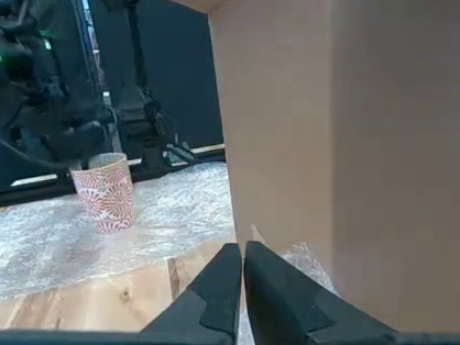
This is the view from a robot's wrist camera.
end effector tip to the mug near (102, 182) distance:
42.8 cm
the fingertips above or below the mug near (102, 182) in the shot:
below
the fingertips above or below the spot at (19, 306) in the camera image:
above
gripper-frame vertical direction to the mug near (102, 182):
down
